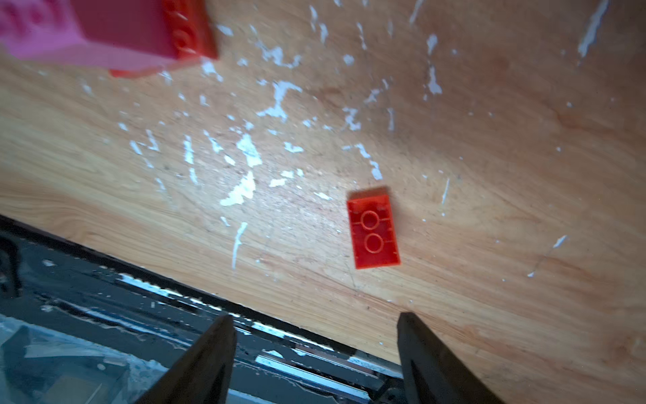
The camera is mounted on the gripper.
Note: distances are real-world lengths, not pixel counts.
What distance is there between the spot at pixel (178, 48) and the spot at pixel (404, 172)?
Roughly 16.8 cm.

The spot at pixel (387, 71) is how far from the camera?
15.1 cm from the camera.

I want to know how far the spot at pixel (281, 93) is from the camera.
I'd say 15.9 cm.

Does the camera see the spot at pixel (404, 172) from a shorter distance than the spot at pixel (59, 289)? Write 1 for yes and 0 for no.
1

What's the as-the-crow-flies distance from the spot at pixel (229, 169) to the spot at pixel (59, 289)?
About 24.1 cm, straight-line.

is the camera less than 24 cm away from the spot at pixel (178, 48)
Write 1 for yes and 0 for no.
1

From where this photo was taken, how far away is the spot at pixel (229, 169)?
It's 18.1 cm away.

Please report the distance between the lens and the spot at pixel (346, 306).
Close to 22.4 cm.

